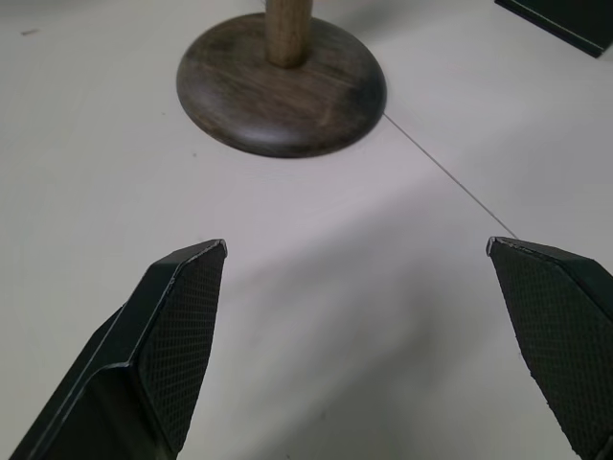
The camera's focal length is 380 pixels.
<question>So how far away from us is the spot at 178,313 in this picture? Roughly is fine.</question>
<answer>I'd estimate 7 centimetres.</answer>
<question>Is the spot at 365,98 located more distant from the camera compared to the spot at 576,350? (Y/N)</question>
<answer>Y.</answer>
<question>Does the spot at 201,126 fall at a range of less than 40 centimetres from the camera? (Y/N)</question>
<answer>Y.</answer>
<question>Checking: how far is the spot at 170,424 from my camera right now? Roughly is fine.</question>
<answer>I'd say 7 centimetres.</answer>
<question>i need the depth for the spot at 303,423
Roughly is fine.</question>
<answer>Roughly 16 centimetres from the viewpoint.</answer>
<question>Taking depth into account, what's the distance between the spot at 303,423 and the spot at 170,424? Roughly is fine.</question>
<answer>roughly 11 centimetres</answer>
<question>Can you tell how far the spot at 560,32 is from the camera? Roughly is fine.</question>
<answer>Roughly 35 centimetres.</answer>
